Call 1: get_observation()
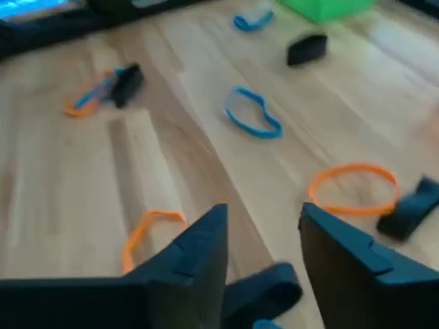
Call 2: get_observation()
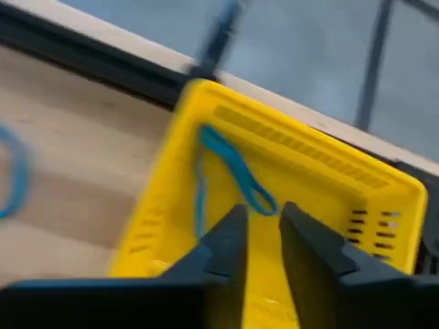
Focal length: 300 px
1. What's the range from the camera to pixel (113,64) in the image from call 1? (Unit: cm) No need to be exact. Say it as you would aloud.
Thirty-nine centimetres
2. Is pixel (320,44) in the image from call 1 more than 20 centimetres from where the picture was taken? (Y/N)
Y
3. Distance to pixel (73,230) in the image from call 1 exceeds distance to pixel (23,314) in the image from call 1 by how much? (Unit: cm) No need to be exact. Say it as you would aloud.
Twenty centimetres
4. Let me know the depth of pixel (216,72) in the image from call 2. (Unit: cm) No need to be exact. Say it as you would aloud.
Eighteen centimetres
